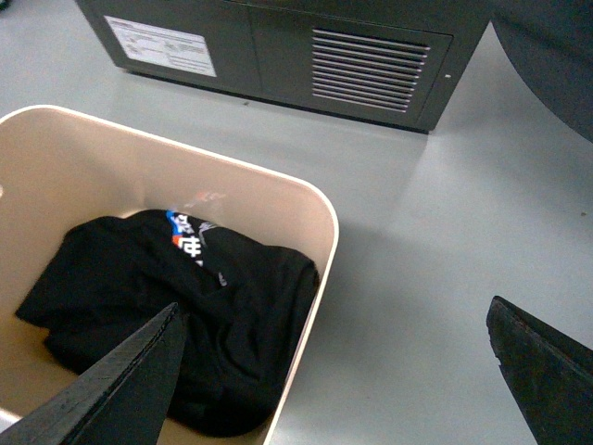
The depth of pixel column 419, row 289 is 0.522 m.
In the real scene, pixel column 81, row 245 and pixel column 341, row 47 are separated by 0.428 m, point to point.
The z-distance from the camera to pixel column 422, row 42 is 0.446 m.
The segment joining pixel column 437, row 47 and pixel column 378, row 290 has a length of 0.324 m.
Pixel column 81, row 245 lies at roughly 0.474 m from the camera.
